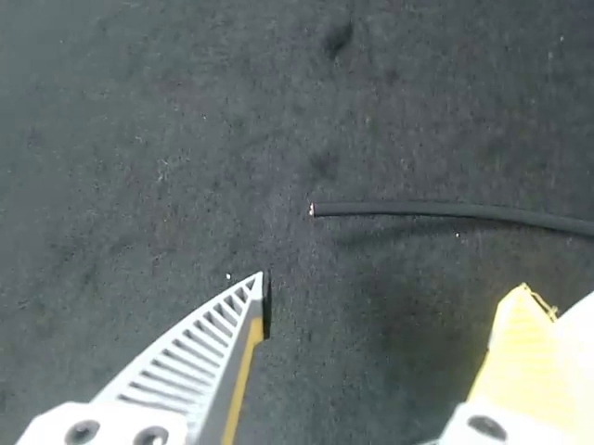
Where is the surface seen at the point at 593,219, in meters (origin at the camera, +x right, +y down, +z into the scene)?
(0.106, 0.001, 0.146)

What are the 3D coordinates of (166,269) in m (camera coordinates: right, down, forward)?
(-0.054, 0.023, 0.190)

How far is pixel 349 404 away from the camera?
15.2 cm

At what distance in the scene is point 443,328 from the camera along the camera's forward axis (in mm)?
150

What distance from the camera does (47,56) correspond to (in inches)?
10.10

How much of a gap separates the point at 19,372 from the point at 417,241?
7.42 inches

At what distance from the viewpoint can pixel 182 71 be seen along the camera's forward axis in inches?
8.72

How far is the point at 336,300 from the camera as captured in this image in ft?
0.537

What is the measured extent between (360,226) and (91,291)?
0.421ft

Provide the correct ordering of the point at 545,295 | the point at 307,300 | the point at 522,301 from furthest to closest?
the point at 307,300 → the point at 545,295 → the point at 522,301

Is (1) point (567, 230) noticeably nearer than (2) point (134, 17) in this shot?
Yes

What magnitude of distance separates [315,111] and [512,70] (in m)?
0.081

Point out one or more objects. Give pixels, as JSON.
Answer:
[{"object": "thin black wire", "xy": [418, 209]}]

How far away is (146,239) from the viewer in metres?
0.198

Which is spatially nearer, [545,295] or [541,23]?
[545,295]

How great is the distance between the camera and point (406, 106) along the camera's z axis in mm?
179

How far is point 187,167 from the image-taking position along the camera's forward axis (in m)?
0.203

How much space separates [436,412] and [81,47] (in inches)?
10.29
